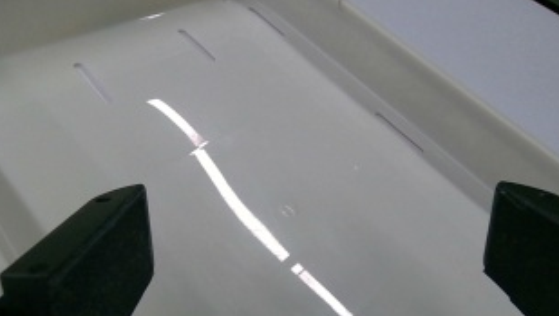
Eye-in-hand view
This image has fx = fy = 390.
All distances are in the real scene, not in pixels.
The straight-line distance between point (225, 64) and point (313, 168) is nine centimetres.
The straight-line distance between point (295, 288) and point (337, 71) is fourteen centimetres.
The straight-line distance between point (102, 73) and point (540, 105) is twenty-nine centimetres.
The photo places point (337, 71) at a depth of twenty-five centimetres.
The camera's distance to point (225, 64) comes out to twenty-three centimetres.
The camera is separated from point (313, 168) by twenty centimetres.
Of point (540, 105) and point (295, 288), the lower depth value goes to point (295, 288).
